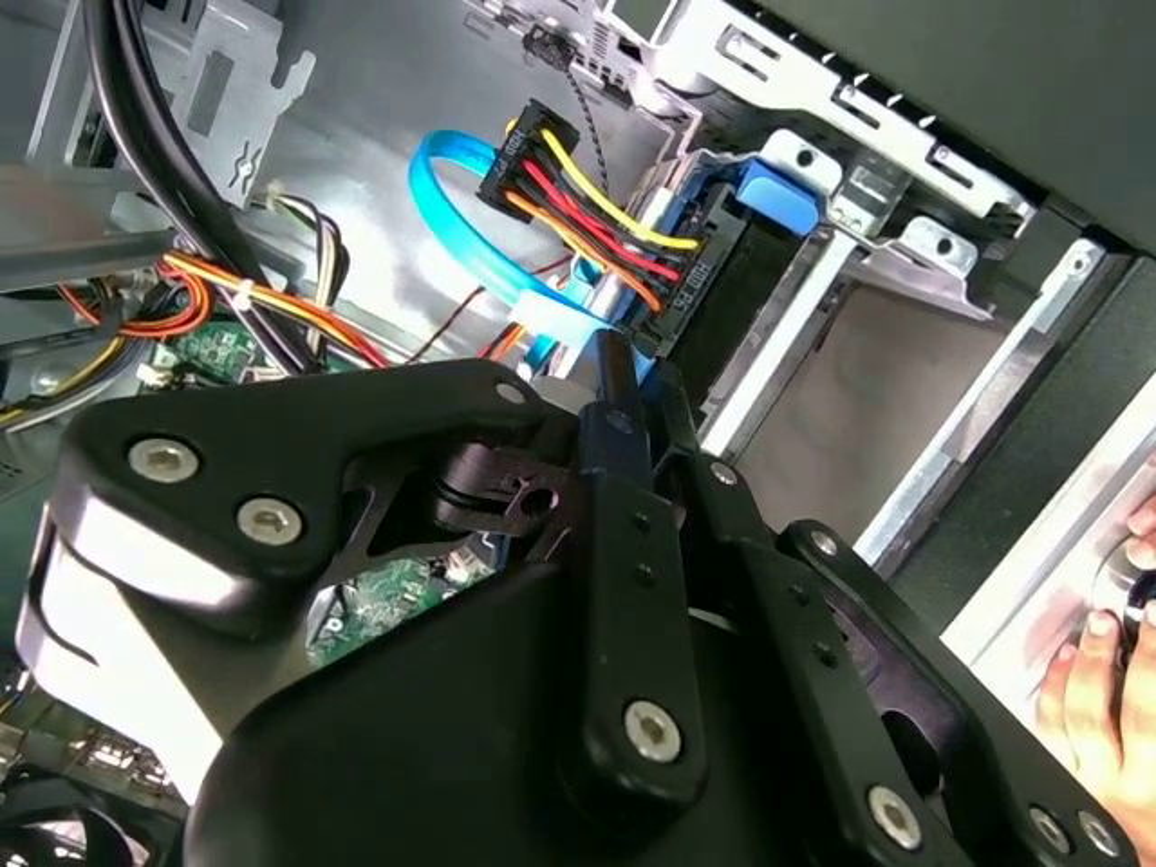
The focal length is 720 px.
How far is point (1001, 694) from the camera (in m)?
0.385
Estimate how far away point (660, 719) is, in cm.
6.6
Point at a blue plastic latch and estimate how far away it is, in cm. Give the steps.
Position in the image: (768, 194)
Edges: (742, 178), (818, 221)
Apparent size = √((818 - 742)² + (221 - 178)²) = 87 px
True size ≈ 1.8 cm
Depth = focal length · true size / apparent size = 720 · 1.8 / 87 = 14.9 cm
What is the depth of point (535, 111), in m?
0.156
